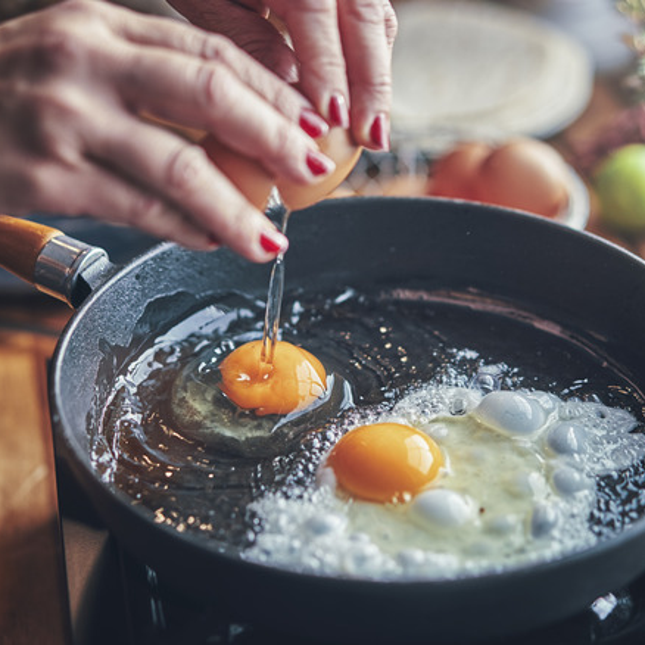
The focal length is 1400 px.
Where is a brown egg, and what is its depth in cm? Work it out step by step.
Position in the image: (286, 189)
Opposite edges: (221, 171), (352, 168)
Span in the image = sqrt((352 - 221)^2 + (171 - 168)^2) = 131 px
Physical span ≈ 4.8 cm
Depth = focal length * physical span / span in the image = 1400 * 4.8 / 131 = 51.3 cm
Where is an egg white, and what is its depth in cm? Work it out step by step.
Position in the image: (470, 498)
Opposite edges: (246, 557), (644, 436)
Span in the image = sqrt((644 - 246)^2 + (557 - 436)^2) = 416 px
Physical span ≈ 16.0 cm
Depth = focal length * physical span / span in the image = 1400 * 16.0 / 416 = 53.8 cm
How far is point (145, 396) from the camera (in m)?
0.60
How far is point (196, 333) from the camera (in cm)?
63.6
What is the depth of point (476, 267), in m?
0.64
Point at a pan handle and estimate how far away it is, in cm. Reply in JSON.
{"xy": [15, 249], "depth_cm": 58.3}
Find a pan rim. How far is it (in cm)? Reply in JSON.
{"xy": [508, 573], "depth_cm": 44.9}
